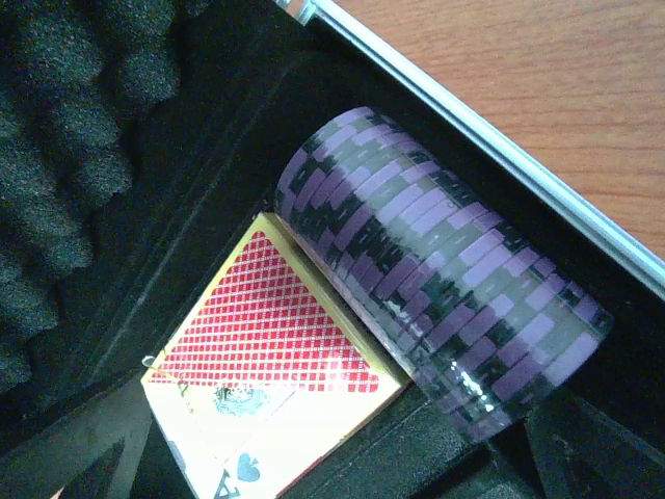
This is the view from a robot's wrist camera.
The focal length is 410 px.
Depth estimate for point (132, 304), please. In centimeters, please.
I'd say 13.5 cm.
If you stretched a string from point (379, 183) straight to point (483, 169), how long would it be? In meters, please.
About 0.030 m.
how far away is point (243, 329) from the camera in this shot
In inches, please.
Maybe 5.0 in.
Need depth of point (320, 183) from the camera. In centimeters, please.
I'd estimate 9.0 cm.
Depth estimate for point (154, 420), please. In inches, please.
Estimated at 6.0 in.
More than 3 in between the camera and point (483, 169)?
yes
